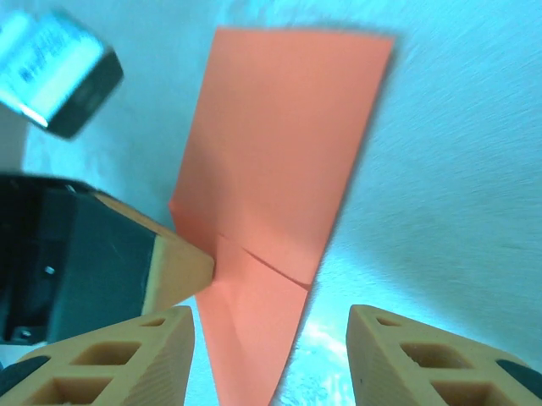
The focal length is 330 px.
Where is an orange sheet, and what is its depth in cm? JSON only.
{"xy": [286, 96], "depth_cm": 14.7}
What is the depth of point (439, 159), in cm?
11.1
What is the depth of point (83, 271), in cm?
12.9
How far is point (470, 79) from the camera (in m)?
0.106
